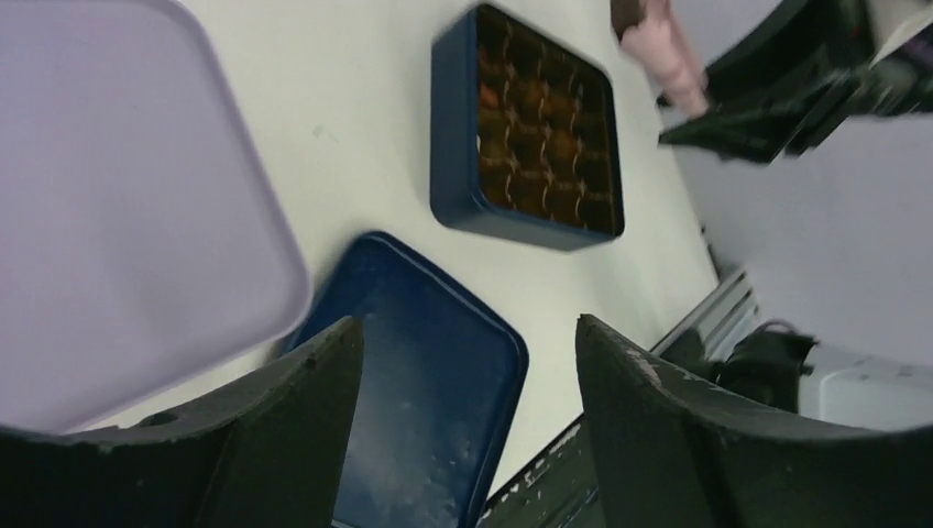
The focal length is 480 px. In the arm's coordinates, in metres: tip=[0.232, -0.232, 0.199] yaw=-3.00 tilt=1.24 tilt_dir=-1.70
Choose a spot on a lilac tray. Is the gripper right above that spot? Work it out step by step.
Lilac tray: at (156, 281)
Spot straight below the gripper: (286, 362)
Gap right in the image ~ -0.075 m
Gap up in the image ~ 0.041 m
Image right, in the arm's axes = (cos(yaw), sin(yaw)) = (cos(-3.00), sin(-3.00)) = (-0.990, -0.141)
Image up, in the arm's axes = (-sin(yaw), cos(yaw)) = (0.141, -0.990)
Move = gap right * image right + gap up * image up = -0.075 * (-0.990, -0.141) + 0.041 * (0.141, -0.990) = (0.080, -0.030) m
New position = tip + move = (0.232, -0.232) + (0.080, -0.030) = (0.312, -0.262) m
Length of the move = sqrt(0.080**2 + (-0.030)**2) = 0.085 m
Lined up (within 0.02 m)? 0.085 >= 0.02, so no
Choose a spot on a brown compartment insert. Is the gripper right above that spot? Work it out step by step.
Brown compartment insert: at (546, 145)
Spot straight below the gripper: (286, 362)
Gap right in the image ~ 0.197 m
Gap up in the image ~ 0.196 m
Image right, in the arm's axes = (cos(yaw), sin(yaw)) = (cos(-3.00), sin(-3.00)) = (-0.990, -0.141)
Image up, in the arm's axes = (-sin(yaw), cos(yaw)) = (0.141, -0.990)
Move = gap right * image right + gap up * image up = 0.197 * (-0.990, -0.141) + 0.196 * (0.141, -0.990) = (-0.167, -0.222) m
New position = tip + move = (0.232, -0.232) + (-0.167, -0.222) = (0.065, -0.454) m
Length of the move = sqrt((-0.167)**2 + (-0.222)**2) = 0.278 m
Lined up (within 0.02 m)? 0.278 >= 0.02, so no
